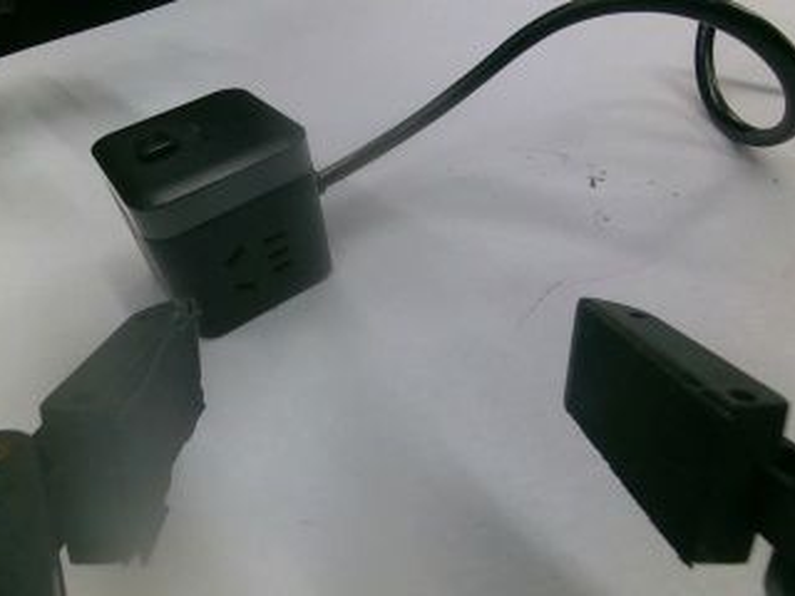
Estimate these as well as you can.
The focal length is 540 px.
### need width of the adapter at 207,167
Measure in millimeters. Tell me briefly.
The width of the adapter at 207,167 is 58 mm.

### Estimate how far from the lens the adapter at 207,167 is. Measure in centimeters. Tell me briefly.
The distance from the camera to the adapter at 207,167 is 15.8 cm.

